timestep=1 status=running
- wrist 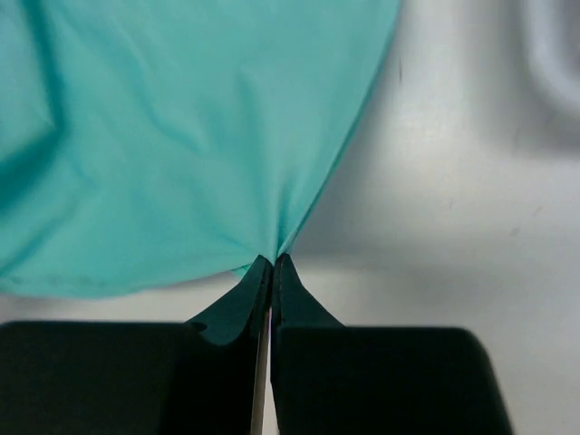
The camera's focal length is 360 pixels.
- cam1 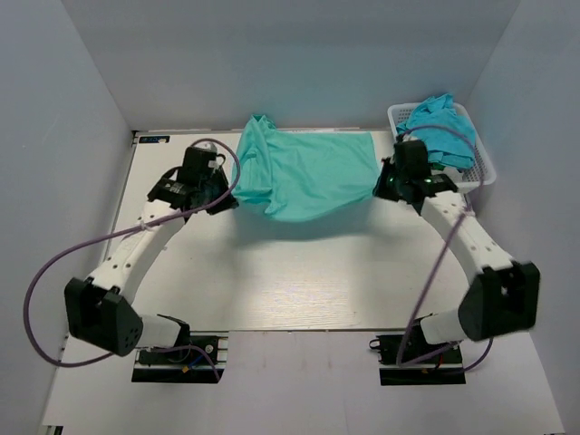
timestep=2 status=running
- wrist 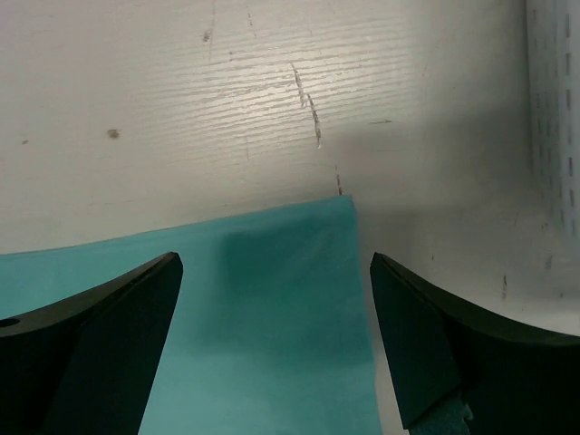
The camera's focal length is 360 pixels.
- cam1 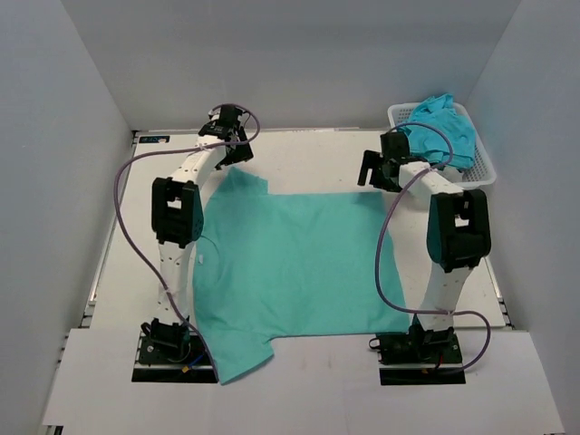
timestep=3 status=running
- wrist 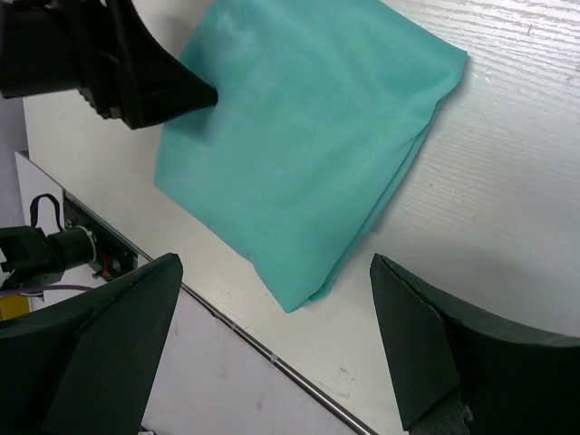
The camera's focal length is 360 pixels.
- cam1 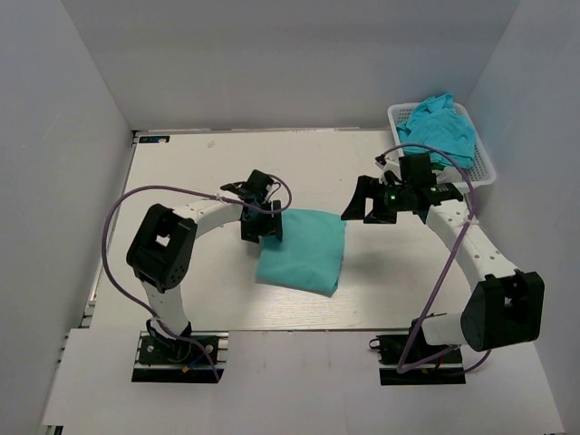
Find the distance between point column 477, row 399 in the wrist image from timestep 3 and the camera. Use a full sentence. The range from the camera to point column 477, row 399 in the wrist image from timestep 3 is 2.6 inches.
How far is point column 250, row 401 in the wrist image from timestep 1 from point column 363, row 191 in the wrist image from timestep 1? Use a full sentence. The Euclidean distance from point column 250, row 401 in the wrist image from timestep 1 to point column 363, row 191 in the wrist image from timestep 1 measures 9.6 inches.
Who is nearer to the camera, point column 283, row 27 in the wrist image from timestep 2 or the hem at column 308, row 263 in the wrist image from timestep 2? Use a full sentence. Between point column 283, row 27 in the wrist image from timestep 2 and the hem at column 308, row 263 in the wrist image from timestep 2, the one more in the foreground is point column 283, row 27 in the wrist image from timestep 2.
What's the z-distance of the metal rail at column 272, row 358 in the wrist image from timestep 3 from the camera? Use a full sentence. The metal rail at column 272, row 358 in the wrist image from timestep 3 is at a depth of 16.0 inches.
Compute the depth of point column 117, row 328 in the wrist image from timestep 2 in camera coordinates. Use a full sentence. The depth at point column 117, row 328 in the wrist image from timestep 2 is 3.8 inches.
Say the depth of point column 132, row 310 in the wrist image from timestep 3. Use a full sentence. The distance between the lens and point column 132, row 310 in the wrist image from timestep 3 is 4.1 inches.
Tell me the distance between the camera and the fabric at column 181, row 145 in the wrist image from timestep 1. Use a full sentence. The z-distance from the camera to the fabric at column 181, row 145 in the wrist image from timestep 1 is 10.9 inches.
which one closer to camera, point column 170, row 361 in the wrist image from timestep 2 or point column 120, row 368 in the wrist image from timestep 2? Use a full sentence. Looking at point column 170, row 361 in the wrist image from timestep 2 and point column 120, row 368 in the wrist image from timestep 2, what sits nearer the lens is point column 120, row 368 in the wrist image from timestep 2.
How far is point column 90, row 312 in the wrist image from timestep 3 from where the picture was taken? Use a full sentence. Point column 90, row 312 in the wrist image from timestep 3 sits 3.3 inches from the camera.
